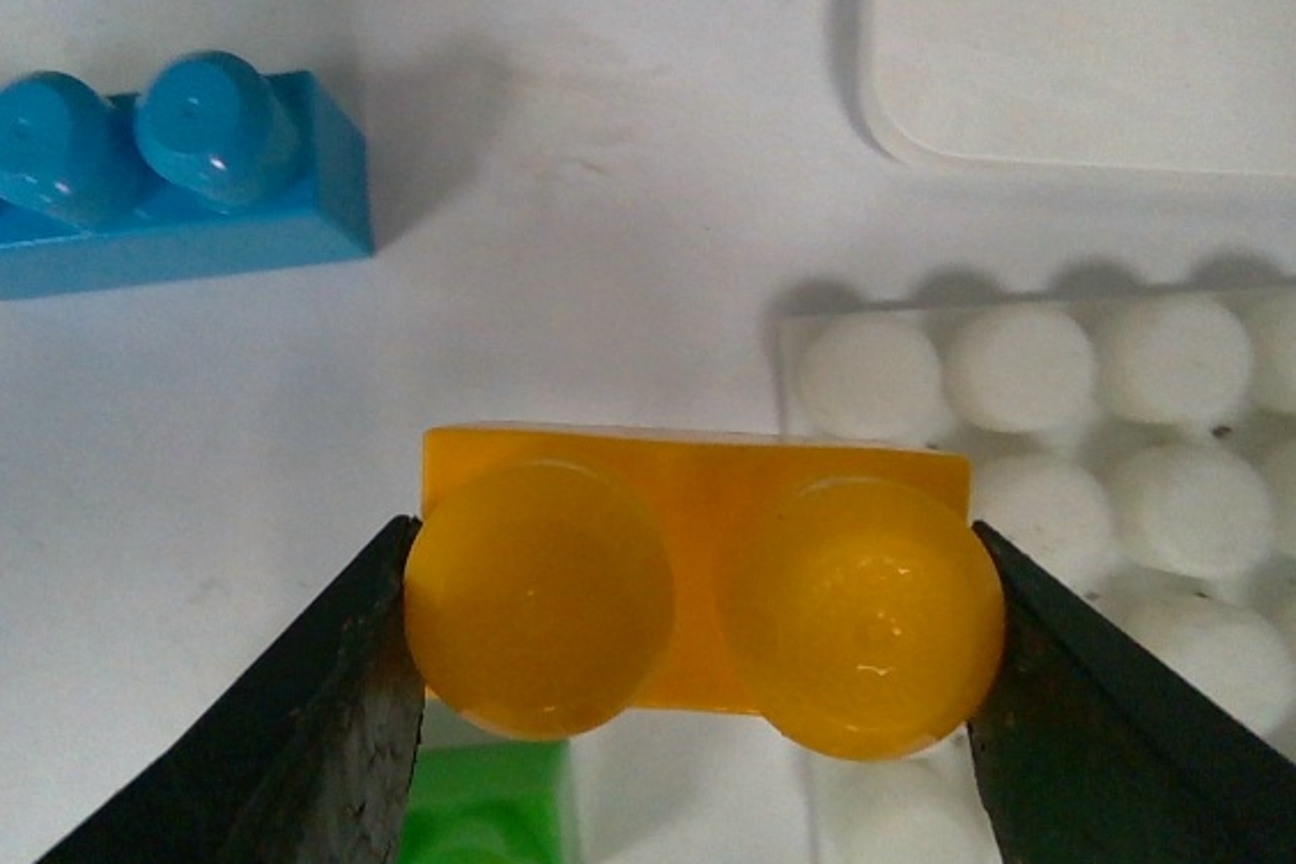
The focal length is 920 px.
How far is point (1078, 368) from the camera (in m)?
0.19
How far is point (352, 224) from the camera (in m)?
0.21
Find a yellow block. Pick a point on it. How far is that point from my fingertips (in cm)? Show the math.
Where the fingertips would meet: pixel (688, 554), depth ≈ 10.2 cm
Yellow block: pixel (810, 587), depth ≈ 8.5 cm
Ahead = object depth − fingertip depth = 8.5 − 10.2 = -1.7 cm
Right of the fingertips ≈ 1.0 cm
Down from the fingertips ≈ 0.0 cm
Distance = √(ahead² + right² + down²) = √((-1.7)² + 1.0² + 0.0²) = 2.0 cm
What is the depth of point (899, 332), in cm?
19.4
